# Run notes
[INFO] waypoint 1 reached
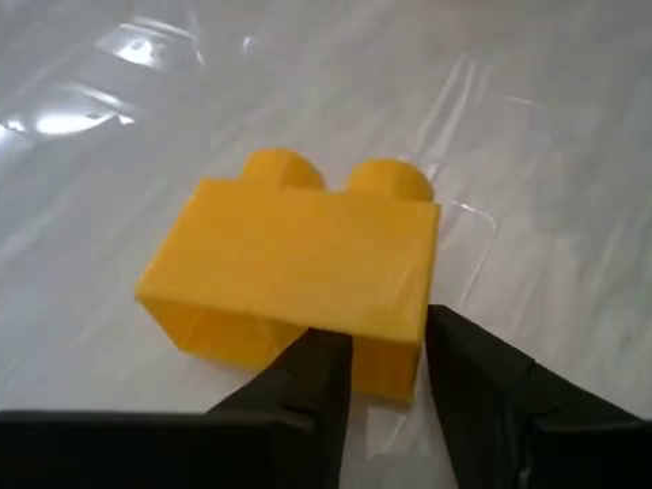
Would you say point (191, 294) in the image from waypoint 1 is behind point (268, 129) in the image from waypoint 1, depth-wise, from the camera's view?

No.

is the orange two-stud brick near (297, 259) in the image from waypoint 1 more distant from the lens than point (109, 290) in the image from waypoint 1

No.

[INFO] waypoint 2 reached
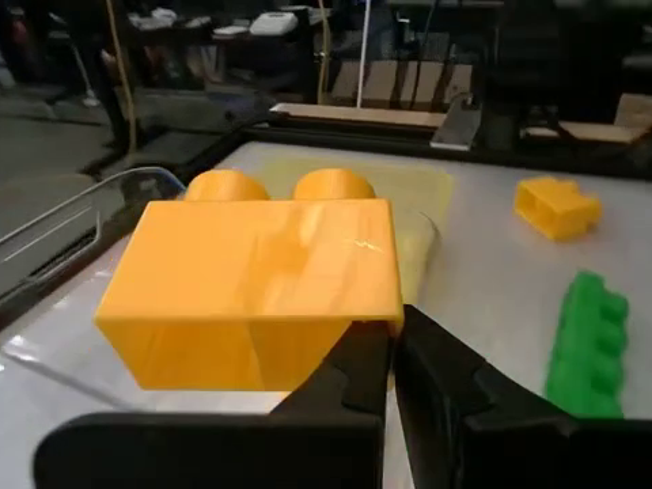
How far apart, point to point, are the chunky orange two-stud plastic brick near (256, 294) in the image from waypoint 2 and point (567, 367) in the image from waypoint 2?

23.9 cm.

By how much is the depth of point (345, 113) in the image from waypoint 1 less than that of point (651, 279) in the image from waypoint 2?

18.7 cm.

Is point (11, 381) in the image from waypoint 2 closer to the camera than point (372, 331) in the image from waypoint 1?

No.

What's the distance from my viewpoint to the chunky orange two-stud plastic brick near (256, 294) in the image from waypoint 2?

9.5 cm.

